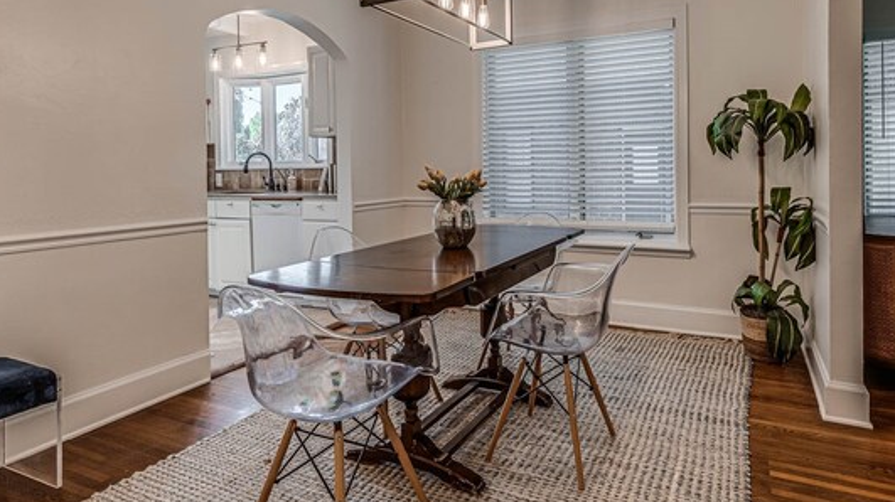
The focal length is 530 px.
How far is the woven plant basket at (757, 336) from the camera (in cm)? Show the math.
Endpoints: (752, 315), (757, 361)
Physical size ~ 28.1 cm
Size in the image = sqrt((757 - 752)**2 + (361 - 315)**2) = 46 px
Depth = focal length * physical size / size in the image = 530 * 28.1 / 46 = 323.8 cm
